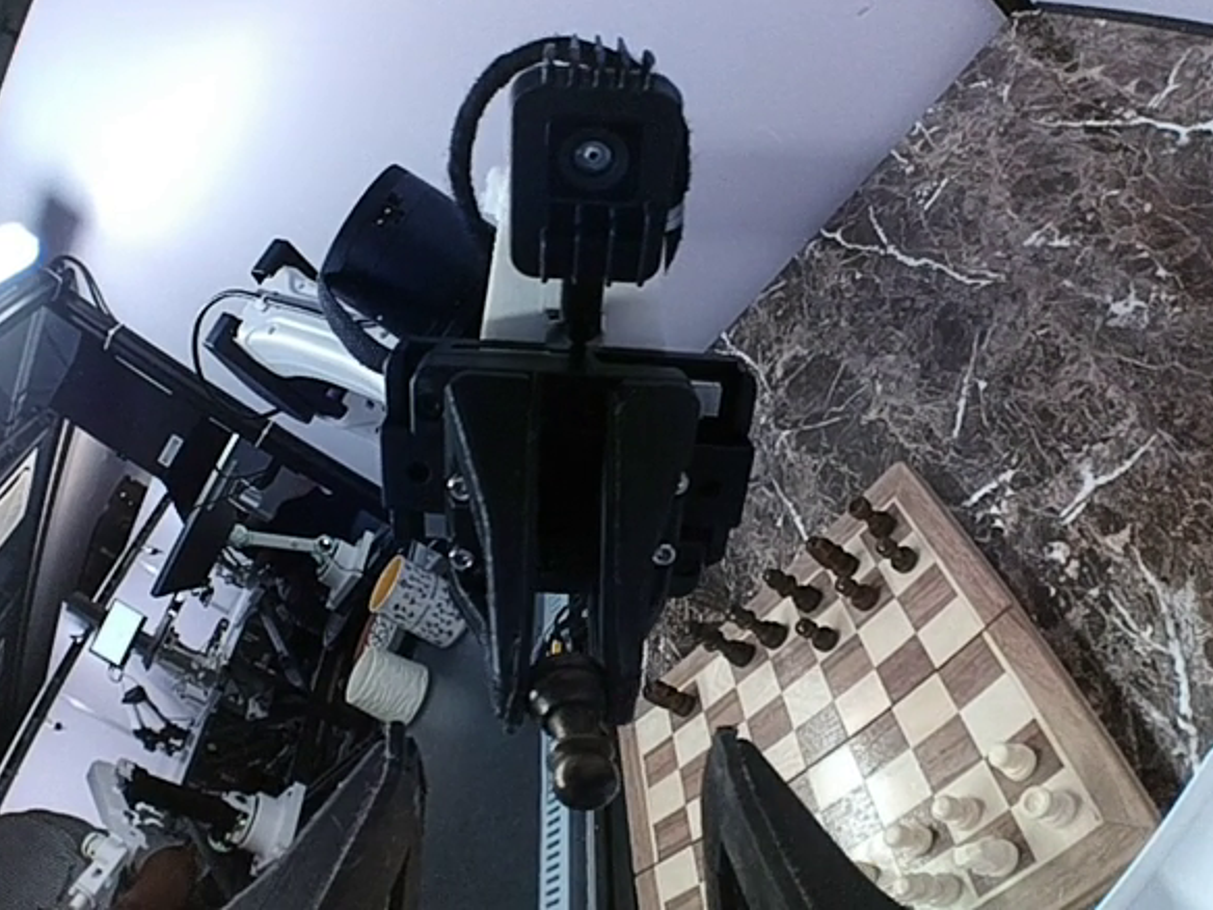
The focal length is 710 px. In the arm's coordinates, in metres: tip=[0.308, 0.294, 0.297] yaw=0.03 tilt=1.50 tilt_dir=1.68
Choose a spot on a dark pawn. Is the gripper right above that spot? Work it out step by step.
Dark pawn: at (771, 634)
Spot straight below the gripper: (1095, 907)
Error right in the picture: about -0.107 m
Error up in the picture: about 0.233 m
Picture right, in the arm's axes = (cos(yaw), sin(yaw)) = (cos(0.03), sin(0.03)) = (1.000, 0.030)
Picture up, in the arm's axes = (-sin(yaw), cos(yaw)) = (-0.030, 1.000)
Move = error right * picture right + error up * picture up = -0.107 * (1.000, 0.030) + 0.233 * (-0.030, 1.000) = (-0.114, 0.230) m
New position = tip + move = (0.308, 0.294) + (-0.114, 0.230) = (0.194, 0.524) m
Distance to move = sqrt((-0.114)^2 + 0.230^2) = 0.257 m
Lined up (within 0.02 m)? 0.257 >= 0.02, so no
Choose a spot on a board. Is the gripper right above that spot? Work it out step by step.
Board: at (881, 724)
Spot straight below the gripper: (1095, 907)
Error right in the picture: about -0.061 m
Error up in the picture: about 0.138 m
Picture right, in the arm's axes = (cos(yaw), sin(yaw)) = (cos(0.03), sin(0.03)) = (1.000, 0.030)
Picture up, in the arm's axes = (-sin(yaw), cos(yaw)) = (-0.030, 1.000)
Move = error right * picture right + error up * picture up = -0.061 * (1.000, 0.030) + 0.138 * (-0.030, 1.000) = (-0.065, 0.136) m
New position = tip + move = (0.308, 0.294) + (-0.065, 0.136) = (0.243, 0.430) m
Distance to move = sqrt((-0.065)^2 + 0.136^2) = 0.151 m
Lined up (within 0.02 m)? 0.151 >= 0.02, so no
